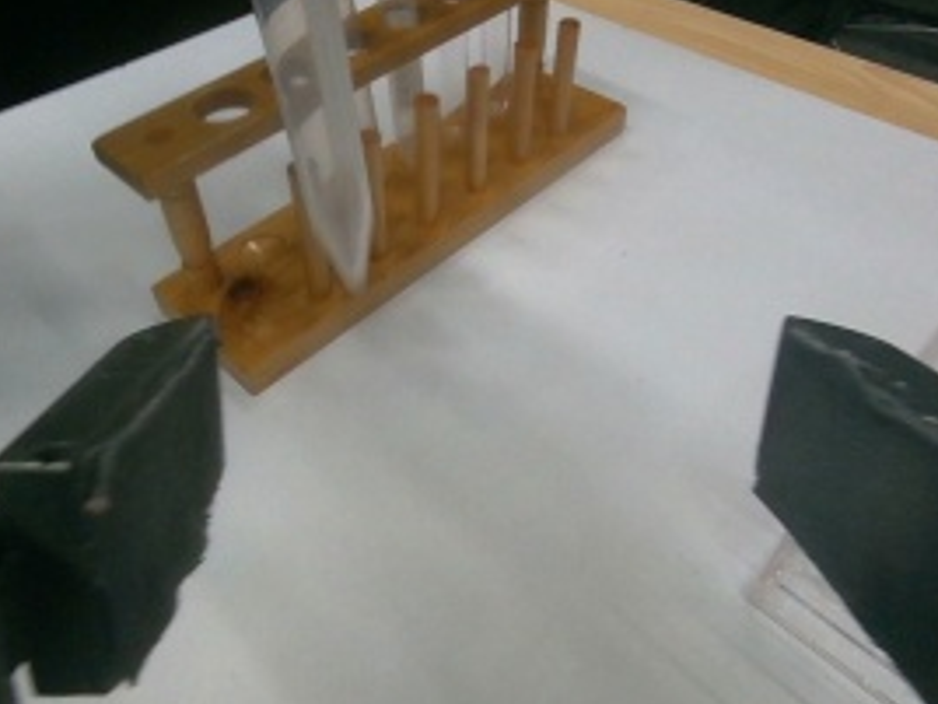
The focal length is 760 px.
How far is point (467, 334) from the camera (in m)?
0.30
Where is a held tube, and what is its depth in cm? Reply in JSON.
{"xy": [313, 96], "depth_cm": 15.3}
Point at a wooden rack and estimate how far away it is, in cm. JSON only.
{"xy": [411, 201], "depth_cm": 33.4}
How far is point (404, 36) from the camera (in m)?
0.30
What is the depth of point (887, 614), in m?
0.08
